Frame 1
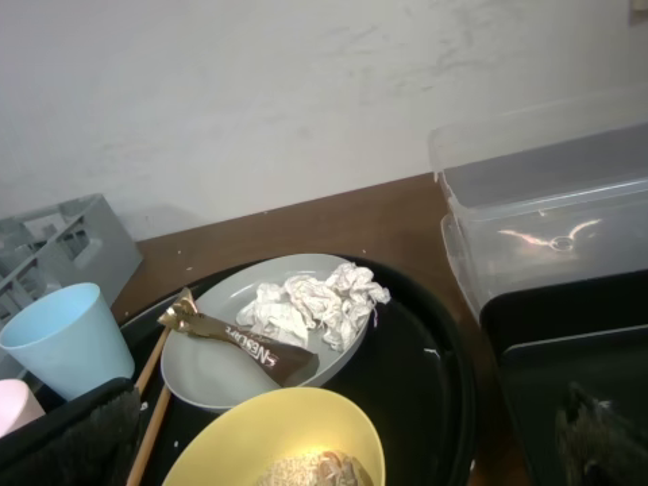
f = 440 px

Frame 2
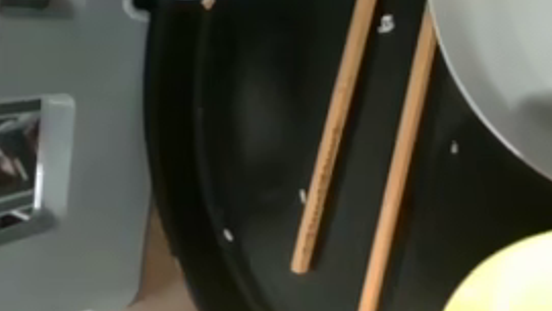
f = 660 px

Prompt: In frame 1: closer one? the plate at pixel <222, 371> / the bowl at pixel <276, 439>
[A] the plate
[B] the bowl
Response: B

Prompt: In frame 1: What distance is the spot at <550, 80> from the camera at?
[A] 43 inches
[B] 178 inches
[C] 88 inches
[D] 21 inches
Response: D

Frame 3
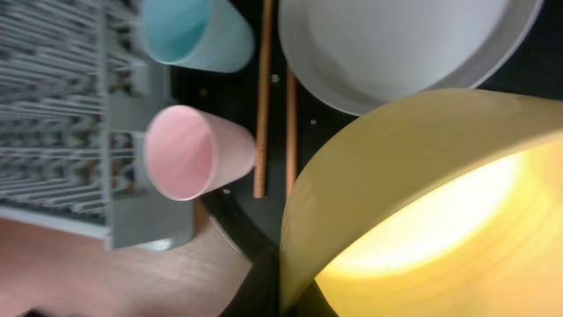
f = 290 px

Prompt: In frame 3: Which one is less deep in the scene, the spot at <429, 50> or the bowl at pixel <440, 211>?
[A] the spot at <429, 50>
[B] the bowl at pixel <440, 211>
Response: B

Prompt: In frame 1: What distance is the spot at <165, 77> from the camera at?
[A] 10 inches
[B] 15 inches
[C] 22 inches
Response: C

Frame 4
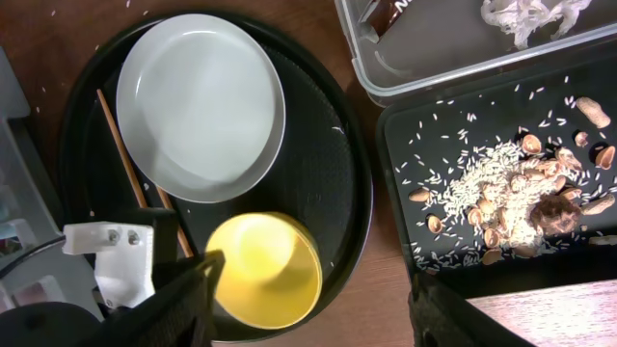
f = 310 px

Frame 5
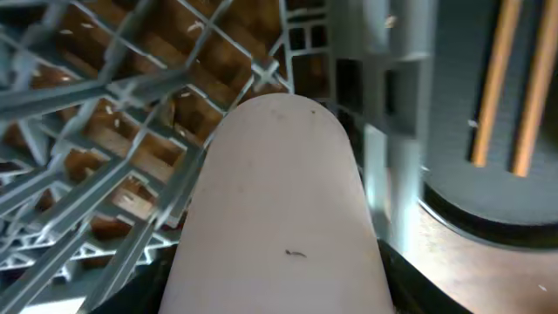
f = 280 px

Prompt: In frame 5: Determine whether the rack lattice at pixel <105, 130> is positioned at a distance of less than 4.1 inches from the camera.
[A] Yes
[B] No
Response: B

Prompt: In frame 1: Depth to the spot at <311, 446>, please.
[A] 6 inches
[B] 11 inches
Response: B

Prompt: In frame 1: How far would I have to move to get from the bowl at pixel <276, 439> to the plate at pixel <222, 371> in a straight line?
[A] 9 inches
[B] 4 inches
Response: B

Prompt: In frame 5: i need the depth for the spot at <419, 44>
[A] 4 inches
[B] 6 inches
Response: A

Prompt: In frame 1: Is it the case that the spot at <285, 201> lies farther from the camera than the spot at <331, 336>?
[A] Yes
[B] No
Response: A

